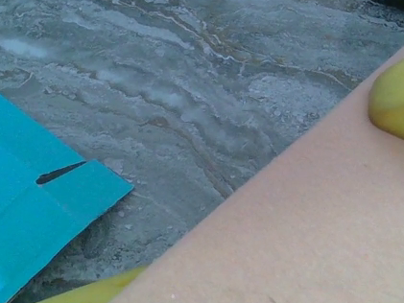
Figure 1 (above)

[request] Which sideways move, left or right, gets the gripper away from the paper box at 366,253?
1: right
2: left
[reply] 2
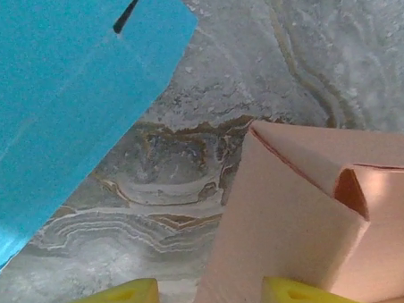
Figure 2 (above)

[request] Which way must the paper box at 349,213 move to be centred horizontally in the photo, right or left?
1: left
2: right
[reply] 1
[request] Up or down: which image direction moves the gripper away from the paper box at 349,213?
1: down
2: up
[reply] 1
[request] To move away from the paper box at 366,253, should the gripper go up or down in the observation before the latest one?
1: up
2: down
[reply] 2
